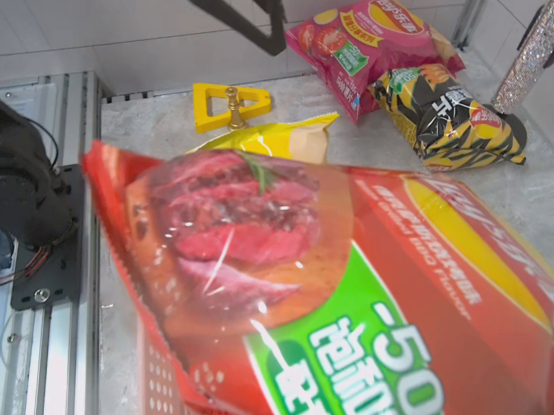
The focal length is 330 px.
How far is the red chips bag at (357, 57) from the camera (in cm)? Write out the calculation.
Physical size ≈ 18.8 cm
Edge pixels: (320, 76), (426, 23)
Size in the image = sqrt((426 - 320)^2 + (76 - 23)^2) = 119 px
Distance = focal length * physical size / size in the image = 330 * 18.8 / 119 = 52.1 cm
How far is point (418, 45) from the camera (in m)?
0.528
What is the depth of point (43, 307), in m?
0.395
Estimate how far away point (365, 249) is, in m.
0.099
